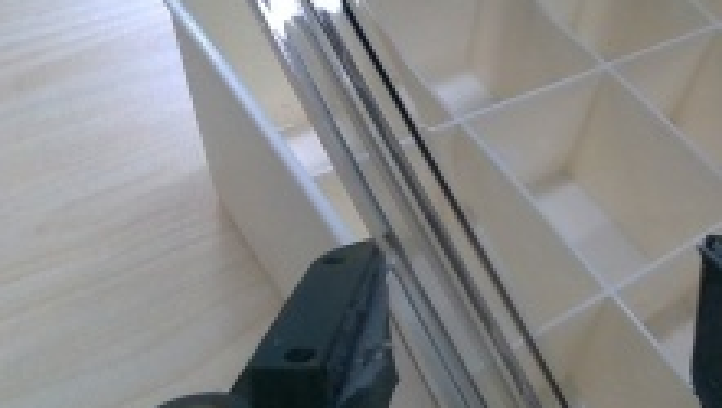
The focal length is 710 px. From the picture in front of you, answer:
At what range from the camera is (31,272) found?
0.706 feet

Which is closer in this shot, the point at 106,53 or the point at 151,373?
the point at 151,373

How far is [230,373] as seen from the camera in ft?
0.65

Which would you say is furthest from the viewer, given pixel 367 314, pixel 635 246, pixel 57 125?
pixel 57 125

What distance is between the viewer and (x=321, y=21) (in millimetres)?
124

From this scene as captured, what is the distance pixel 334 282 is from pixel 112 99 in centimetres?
19.2

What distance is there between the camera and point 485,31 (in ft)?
0.84

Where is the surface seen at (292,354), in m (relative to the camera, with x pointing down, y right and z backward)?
(0.016, -0.007, -0.076)

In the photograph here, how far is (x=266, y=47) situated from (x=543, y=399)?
15.6 cm

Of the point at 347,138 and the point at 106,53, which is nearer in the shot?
the point at 347,138

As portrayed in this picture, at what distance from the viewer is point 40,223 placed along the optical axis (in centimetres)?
22.6

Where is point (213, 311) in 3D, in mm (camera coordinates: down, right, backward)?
(31, -41, -210)

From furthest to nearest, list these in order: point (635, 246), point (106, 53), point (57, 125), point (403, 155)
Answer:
1. point (106, 53)
2. point (57, 125)
3. point (635, 246)
4. point (403, 155)

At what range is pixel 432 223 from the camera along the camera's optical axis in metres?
0.10

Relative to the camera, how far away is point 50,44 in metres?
0.28

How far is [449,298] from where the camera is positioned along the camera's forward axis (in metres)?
0.09

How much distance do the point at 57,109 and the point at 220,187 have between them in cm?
7.0

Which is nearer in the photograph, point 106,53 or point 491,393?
point 491,393

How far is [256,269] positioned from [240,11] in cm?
7.4

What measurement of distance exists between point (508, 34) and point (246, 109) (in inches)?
4.93

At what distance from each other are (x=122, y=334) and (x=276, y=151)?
0.09 meters

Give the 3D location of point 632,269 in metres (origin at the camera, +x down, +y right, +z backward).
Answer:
(0.022, 0.090, -0.225)

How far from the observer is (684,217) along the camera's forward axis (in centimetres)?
20.6
